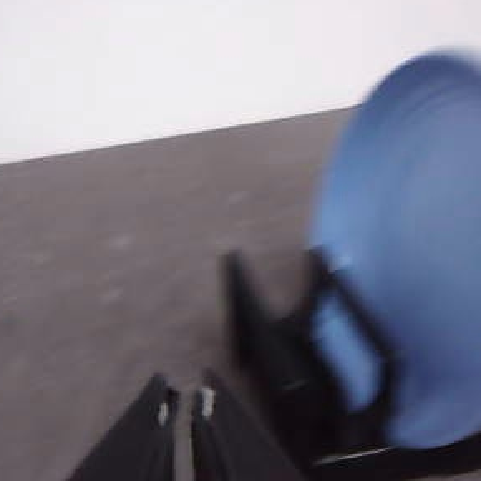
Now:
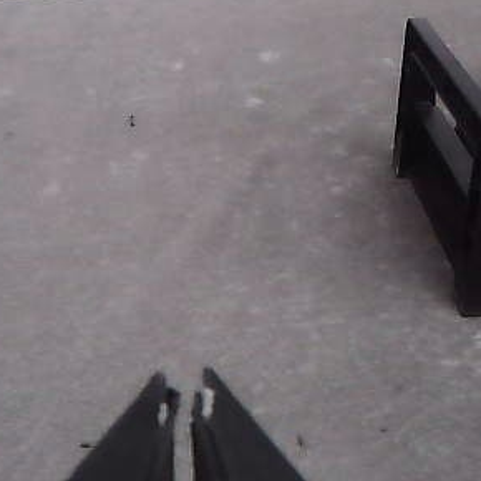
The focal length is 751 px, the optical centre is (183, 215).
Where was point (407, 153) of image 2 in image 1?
[243, 349]
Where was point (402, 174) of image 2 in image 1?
[238, 366]
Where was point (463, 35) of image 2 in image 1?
[280, 210]
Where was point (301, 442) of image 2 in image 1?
out of view
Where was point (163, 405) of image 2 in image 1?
on the gripper
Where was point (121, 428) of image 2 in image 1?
on the gripper
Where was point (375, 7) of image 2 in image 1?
[208, 181]
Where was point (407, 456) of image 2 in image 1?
out of view
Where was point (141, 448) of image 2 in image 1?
on the gripper
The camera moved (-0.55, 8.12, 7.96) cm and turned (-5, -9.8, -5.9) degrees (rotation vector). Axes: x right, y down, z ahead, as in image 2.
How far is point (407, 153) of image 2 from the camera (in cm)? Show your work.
In image 1: (243, 349)
Lens distortion: small
With the camera's turn undone = (243, 349) rotated by (5, 9.8, 5.9) degrees = (363, 297)
Disparity in y = 297 - 153 = 144 px
Pixels from centre = 297 - 215 = 82 px
Depth = (focal length * move down - pixels from centre * move ahead) / disparity = (751 * 8.12 - 82 * 7.96) / 144 = (6098.12 - 652.72) / 144 = 5445.4 / 144 = 37.8 cm
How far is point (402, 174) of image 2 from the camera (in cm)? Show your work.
In image 1: (238, 366)
Lens distortion: small
With the camera's turn undone = (238, 366) rotated by (5, 9.8, 5.9) degrees = (355, 313)
Disparity in y = 313 - 174 = 139 px
Pixels from centre = 313 - 215 = 98 px
Depth = (focal length * move down - pixels from centre * move ahead) / disparity = (751 * 8.12 - 98 * 7.96) / 139 = (6098.12 - 780.08) / 139 = 5318.04 / 139 = 38.3 cm
